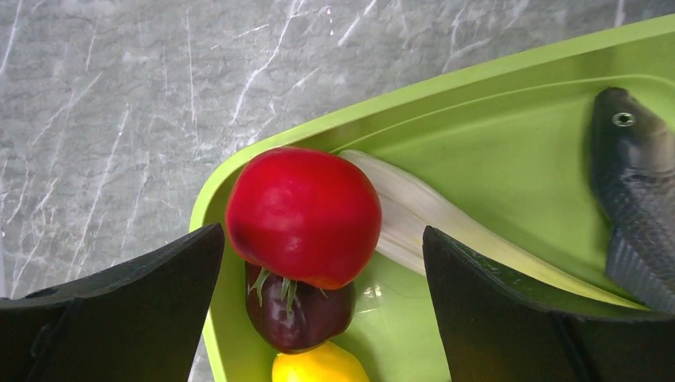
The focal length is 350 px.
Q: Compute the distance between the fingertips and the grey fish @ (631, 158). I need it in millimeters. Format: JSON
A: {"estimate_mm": 191}
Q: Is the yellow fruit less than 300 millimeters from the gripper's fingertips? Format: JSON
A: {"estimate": true}
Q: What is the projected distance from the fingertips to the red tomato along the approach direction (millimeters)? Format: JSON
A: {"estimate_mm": 6}
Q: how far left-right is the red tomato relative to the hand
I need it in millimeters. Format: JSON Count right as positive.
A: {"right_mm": -8}
